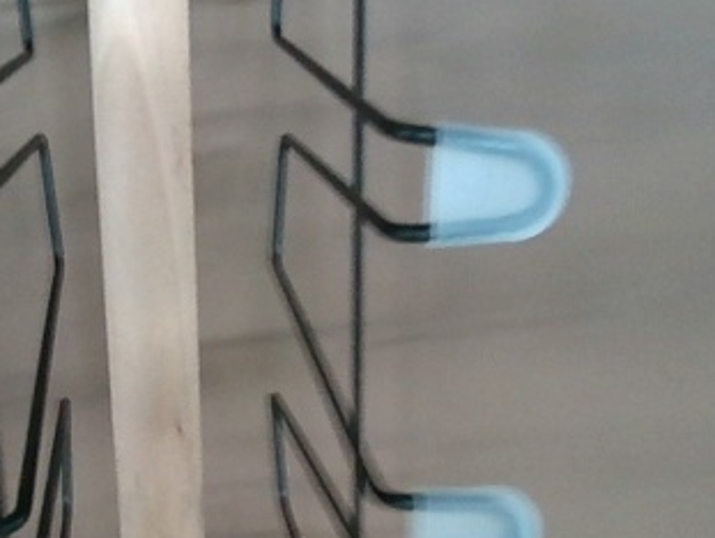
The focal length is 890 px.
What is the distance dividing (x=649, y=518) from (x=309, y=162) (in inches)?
8.56

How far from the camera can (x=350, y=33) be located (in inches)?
13.01

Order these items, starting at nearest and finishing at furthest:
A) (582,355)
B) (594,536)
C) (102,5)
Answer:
(102,5), (582,355), (594,536)

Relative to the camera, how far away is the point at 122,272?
0.13m

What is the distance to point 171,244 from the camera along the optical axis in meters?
0.13

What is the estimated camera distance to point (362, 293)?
1.171 ft

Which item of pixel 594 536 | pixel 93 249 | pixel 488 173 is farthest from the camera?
pixel 594 536

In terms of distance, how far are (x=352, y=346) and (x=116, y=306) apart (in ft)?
0.78

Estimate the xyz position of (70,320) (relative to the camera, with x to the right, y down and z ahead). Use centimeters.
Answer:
(-11.4, 2.0, 34.2)

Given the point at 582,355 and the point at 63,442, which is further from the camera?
the point at 582,355

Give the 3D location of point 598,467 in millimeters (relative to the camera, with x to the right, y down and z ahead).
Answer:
(101, 85, 394)

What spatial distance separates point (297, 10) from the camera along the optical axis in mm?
325

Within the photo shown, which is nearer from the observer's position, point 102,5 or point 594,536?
point 102,5

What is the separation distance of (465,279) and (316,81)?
0.320 feet

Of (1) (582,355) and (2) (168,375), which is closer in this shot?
(2) (168,375)

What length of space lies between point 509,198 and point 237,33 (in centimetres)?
20.6

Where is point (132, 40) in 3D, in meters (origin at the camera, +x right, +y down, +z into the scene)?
(-0.031, -0.032, 0.122)

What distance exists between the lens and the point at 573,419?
386mm

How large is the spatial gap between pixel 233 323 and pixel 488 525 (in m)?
0.20

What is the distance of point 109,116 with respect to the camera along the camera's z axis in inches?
4.90

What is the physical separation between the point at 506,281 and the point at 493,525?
8.20 inches

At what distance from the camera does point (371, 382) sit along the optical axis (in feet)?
1.21

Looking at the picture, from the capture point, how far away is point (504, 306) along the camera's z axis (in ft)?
1.21
